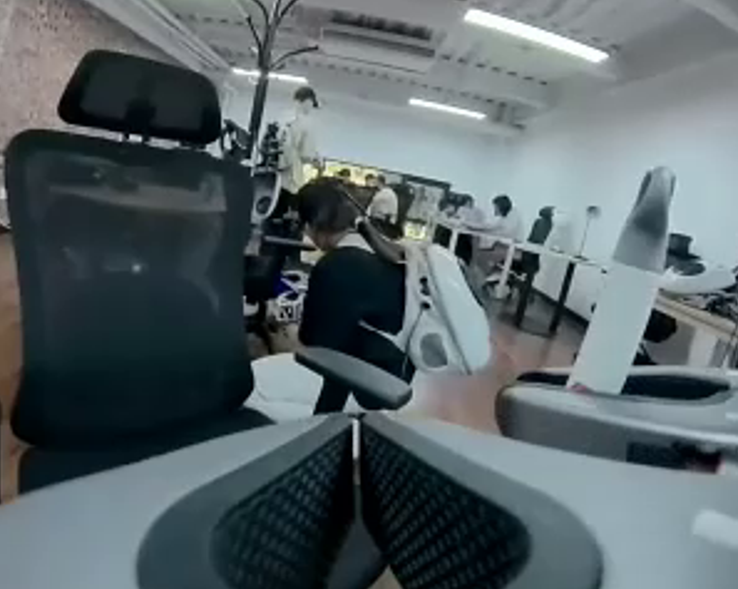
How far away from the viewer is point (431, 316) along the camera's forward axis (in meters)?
1.190

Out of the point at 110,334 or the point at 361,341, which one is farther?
the point at 361,341

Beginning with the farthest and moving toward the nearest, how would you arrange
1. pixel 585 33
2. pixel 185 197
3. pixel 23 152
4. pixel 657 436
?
pixel 585 33 > pixel 185 197 > pixel 23 152 > pixel 657 436

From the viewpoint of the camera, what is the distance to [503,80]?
15.016 ft

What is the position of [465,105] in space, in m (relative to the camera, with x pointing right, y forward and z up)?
(1.402, 4.786, 2.638)

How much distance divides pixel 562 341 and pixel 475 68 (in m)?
3.780

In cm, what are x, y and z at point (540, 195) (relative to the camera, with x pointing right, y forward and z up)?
(242.8, 489.9, 134.8)

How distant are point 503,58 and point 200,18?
13.500 ft

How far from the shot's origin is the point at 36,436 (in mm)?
508

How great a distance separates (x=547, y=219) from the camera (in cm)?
428.4

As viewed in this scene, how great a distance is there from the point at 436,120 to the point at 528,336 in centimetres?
327.6

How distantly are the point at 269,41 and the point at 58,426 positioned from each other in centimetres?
146.0

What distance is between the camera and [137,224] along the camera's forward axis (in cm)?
64.3

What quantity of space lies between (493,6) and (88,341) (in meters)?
4.205

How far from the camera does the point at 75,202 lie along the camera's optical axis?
1.823 ft

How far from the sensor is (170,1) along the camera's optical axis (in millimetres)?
3351

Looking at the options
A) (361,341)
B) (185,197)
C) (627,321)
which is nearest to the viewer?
(627,321)

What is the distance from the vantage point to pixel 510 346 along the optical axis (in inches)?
113.84

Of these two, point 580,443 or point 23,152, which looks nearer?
point 580,443

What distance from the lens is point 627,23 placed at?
258.8 cm

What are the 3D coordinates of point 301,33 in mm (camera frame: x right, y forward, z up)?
(-844, 4020, 3317)

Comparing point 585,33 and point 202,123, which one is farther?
point 585,33

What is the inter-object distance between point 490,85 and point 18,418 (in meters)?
5.655
